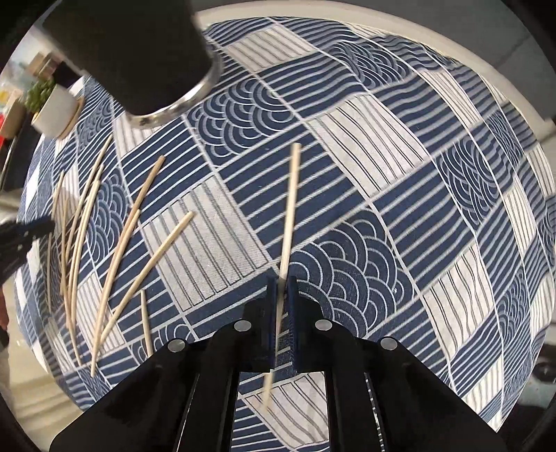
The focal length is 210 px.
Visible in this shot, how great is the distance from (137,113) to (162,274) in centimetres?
13.3

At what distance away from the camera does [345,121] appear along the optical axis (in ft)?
0.464

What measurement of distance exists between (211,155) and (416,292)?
6.94 inches

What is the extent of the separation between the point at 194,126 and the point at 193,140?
16 mm

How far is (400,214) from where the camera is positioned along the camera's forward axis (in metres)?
0.129

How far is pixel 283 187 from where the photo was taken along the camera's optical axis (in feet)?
0.453

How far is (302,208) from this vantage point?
135 millimetres

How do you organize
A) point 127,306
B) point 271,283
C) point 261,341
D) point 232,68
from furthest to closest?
1. point 232,68
2. point 127,306
3. point 271,283
4. point 261,341

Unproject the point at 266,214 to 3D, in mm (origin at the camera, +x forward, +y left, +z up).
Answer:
(137, 6, 11)

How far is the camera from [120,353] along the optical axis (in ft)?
0.425

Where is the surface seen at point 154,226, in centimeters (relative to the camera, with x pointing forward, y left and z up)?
(14.2, 9.1, 0.4)

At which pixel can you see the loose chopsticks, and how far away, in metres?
[115, 257], 0.139 metres

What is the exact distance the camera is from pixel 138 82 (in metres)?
0.096

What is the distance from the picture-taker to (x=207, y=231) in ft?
0.453

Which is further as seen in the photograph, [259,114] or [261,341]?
[259,114]

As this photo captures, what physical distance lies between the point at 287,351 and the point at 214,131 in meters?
0.167

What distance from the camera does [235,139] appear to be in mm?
146

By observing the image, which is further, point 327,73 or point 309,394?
point 327,73
